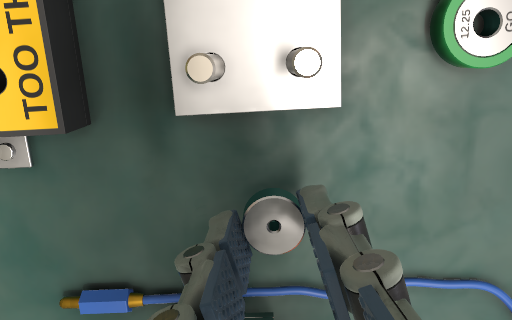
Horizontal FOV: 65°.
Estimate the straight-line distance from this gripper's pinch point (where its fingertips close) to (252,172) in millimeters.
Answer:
66

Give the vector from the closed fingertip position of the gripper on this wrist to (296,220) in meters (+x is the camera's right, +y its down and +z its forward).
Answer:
(0.011, -0.007, 0.015)

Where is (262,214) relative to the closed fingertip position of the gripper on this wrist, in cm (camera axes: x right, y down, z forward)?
(-0.5, -1.0, 1.5)

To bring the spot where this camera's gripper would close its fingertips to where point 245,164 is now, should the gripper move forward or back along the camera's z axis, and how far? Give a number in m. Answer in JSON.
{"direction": "forward", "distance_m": 0.059}

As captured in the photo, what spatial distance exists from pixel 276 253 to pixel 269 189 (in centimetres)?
3.0

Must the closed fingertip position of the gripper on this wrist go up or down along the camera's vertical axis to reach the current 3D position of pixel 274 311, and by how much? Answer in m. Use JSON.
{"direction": "down", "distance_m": 0.058}

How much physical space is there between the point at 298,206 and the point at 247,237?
27mm

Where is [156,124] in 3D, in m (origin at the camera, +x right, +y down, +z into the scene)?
(-0.054, -0.019, 0.221)

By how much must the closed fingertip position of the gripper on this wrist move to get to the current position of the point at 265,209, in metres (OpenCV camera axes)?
(-0.003, -0.012, 0.014)

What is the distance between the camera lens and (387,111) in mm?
217

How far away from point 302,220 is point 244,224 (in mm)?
26

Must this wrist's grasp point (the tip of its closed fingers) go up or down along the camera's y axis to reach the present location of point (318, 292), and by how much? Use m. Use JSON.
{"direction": "down", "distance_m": 0.044}

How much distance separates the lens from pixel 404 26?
8.12 inches

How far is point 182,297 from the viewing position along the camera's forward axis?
137 millimetres

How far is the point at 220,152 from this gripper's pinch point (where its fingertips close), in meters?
0.074

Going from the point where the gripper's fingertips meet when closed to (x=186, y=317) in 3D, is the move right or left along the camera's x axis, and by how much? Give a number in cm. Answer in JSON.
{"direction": "left", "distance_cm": 2.7}

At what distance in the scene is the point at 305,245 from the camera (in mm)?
236

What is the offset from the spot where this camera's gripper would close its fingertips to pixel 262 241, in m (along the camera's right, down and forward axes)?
(-0.005, 0.003, 0.018)

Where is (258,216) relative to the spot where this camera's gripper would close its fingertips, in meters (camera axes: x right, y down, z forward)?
(-0.007, -0.009, 0.015)

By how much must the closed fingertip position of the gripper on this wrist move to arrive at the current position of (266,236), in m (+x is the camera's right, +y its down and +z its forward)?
(-0.003, 0.001, 0.017)
